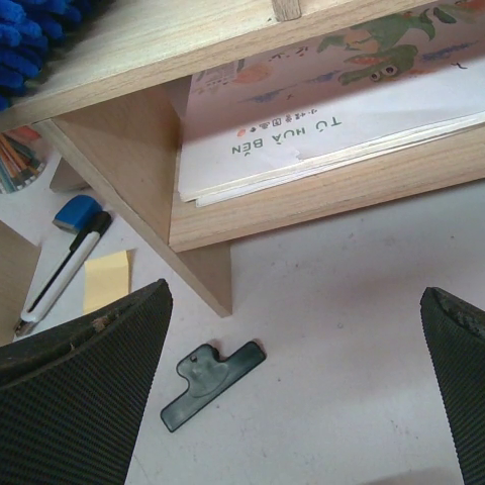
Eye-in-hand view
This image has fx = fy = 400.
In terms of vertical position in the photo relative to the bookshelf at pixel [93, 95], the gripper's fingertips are further down.
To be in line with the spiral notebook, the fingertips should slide 7.3 cm right.
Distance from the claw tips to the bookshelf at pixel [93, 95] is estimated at 13.6 cm.
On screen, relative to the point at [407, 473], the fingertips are higher.
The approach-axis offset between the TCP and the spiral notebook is 20.4 cm.
